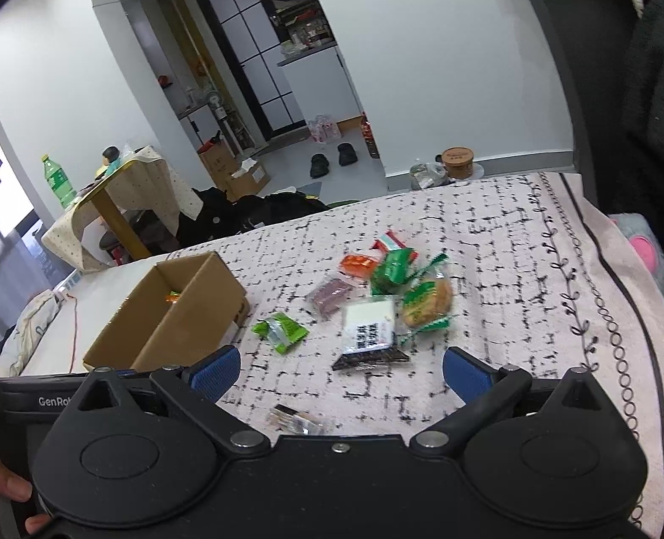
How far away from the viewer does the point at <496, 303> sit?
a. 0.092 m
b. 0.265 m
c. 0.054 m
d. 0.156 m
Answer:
b.
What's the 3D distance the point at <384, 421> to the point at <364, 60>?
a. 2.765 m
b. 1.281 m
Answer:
b.
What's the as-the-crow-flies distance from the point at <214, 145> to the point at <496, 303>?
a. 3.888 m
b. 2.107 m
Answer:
b.
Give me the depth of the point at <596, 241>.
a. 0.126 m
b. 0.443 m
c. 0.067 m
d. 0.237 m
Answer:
d.
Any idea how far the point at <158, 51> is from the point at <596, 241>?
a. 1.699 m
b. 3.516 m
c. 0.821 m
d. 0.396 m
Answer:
b.
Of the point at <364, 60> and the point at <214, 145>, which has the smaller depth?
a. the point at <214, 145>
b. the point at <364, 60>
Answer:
b.
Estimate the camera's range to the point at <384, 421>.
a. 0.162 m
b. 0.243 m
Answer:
b.
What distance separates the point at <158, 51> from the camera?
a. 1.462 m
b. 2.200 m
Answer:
b.
